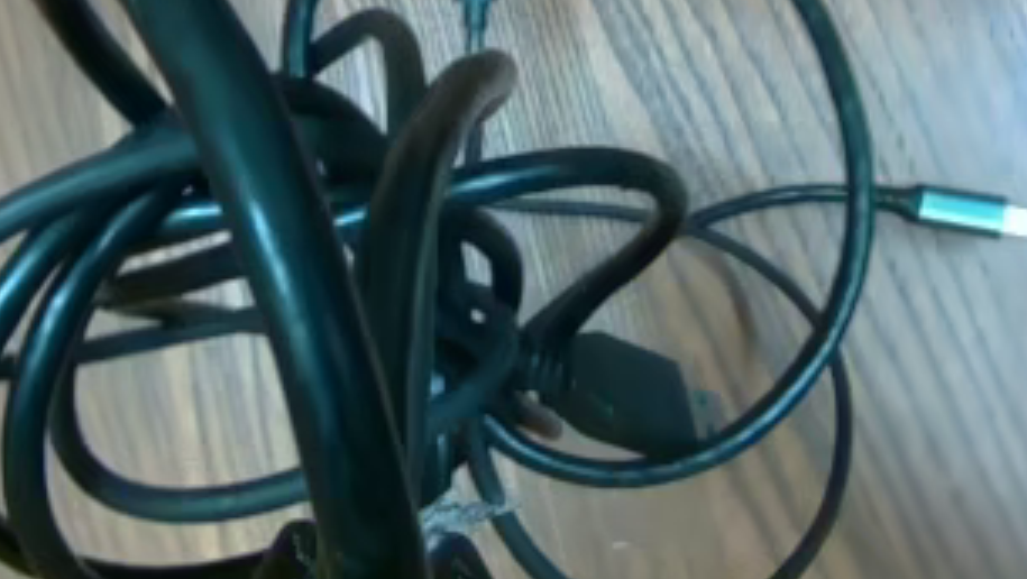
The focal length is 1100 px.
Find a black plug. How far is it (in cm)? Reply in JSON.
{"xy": [624, 402], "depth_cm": 31.6}
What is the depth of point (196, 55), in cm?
7.1
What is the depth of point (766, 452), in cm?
31.2
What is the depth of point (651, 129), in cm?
32.5
